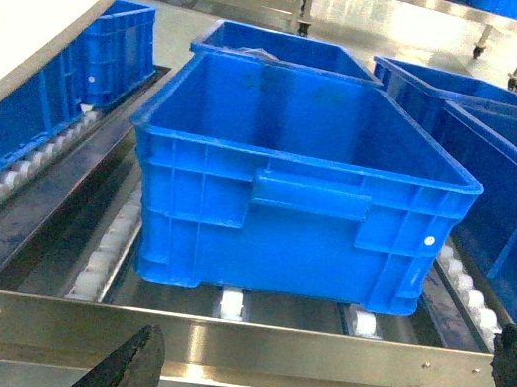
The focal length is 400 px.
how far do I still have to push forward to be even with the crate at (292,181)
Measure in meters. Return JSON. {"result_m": 0.239}
